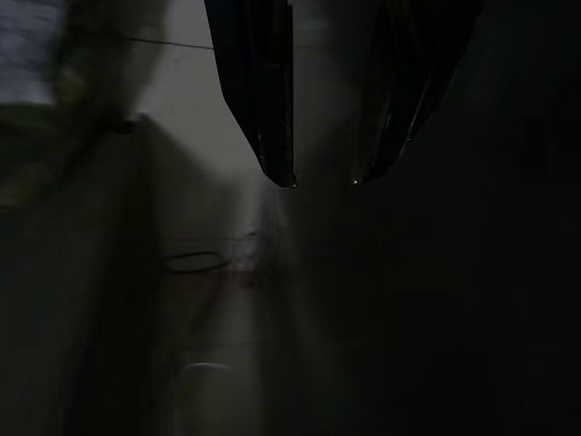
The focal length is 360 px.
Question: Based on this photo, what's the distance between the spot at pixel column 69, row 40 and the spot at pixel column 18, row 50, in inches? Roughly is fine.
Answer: Approx. 2 in

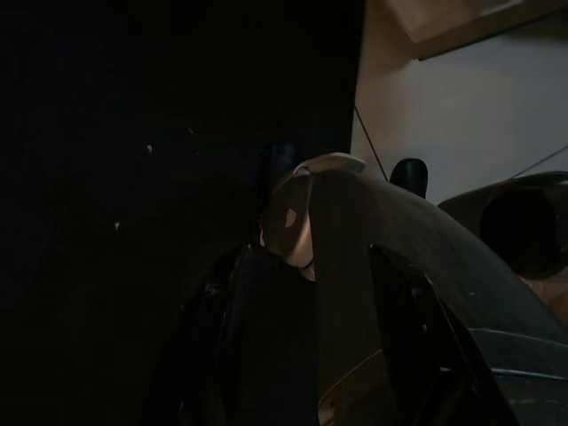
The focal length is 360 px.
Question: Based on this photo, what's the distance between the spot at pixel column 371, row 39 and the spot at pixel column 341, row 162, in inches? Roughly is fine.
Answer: Approx. 14 in

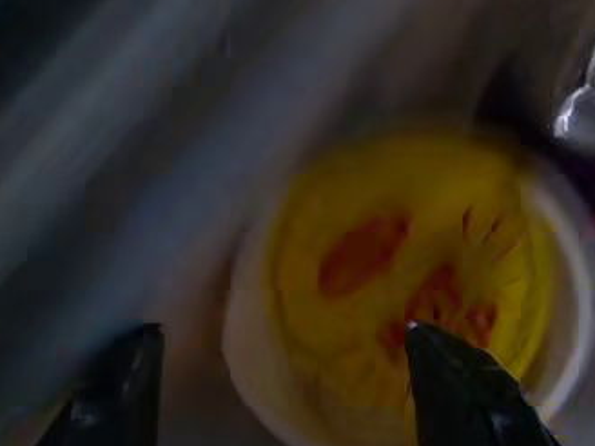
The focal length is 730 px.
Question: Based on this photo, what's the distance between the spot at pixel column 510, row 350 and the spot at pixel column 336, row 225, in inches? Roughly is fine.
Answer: Approx. 2 in

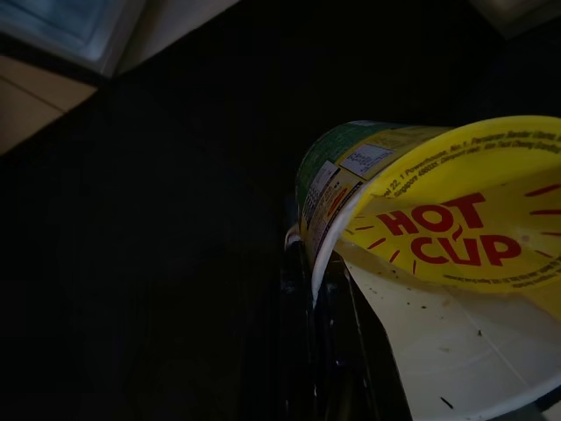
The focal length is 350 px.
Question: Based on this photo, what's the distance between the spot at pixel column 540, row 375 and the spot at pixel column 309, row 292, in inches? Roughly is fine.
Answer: Approx. 3 in

